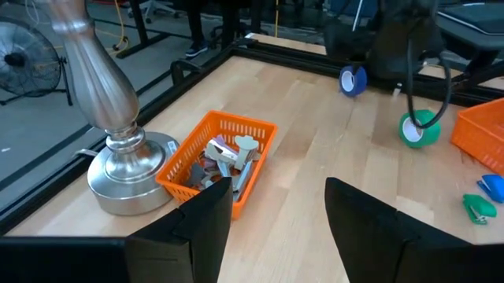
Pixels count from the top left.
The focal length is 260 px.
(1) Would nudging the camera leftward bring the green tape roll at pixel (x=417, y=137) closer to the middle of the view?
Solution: no
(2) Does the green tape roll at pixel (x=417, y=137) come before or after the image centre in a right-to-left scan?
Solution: before
